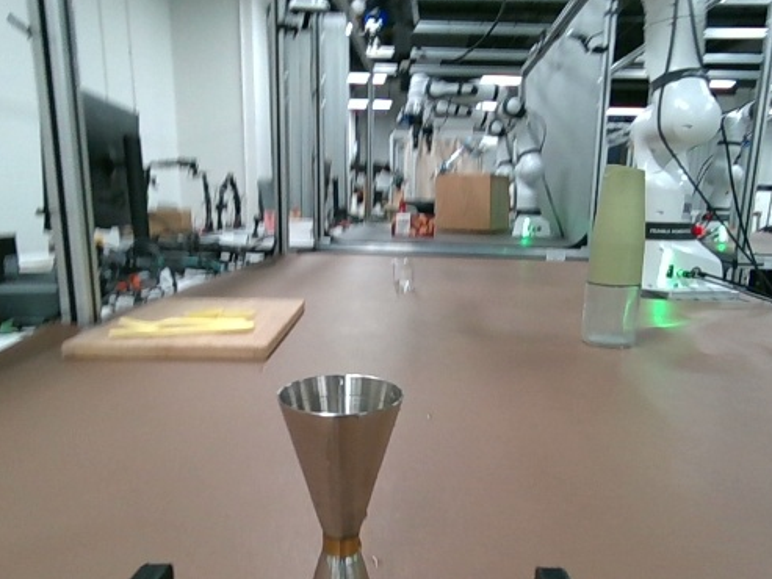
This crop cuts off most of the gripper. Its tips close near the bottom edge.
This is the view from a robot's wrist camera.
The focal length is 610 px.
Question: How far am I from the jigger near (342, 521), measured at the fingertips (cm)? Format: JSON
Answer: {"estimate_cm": 7.7}

